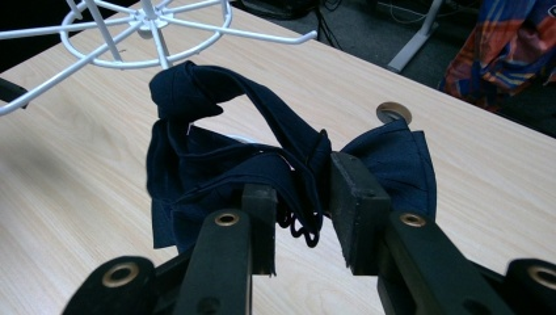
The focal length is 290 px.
Input: Where in the image can you see the crumpled dark navy cloth bow? Format: JSON
Output: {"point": [217, 163]}
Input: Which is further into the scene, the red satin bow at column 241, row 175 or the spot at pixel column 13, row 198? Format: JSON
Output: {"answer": null}
Input: nearer the camera? the spot at pixel column 33, row 72 or the spot at pixel column 270, row 253
Format: JSON
Output: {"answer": "spot at pixel column 270, row 253"}
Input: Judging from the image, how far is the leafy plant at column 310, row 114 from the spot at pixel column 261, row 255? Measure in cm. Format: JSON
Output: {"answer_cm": null}
Input: Where along the depth axis is the spot at pixel column 445, row 42, counting from the camera? Measure in cm. Format: JSON
Output: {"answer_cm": 144.5}
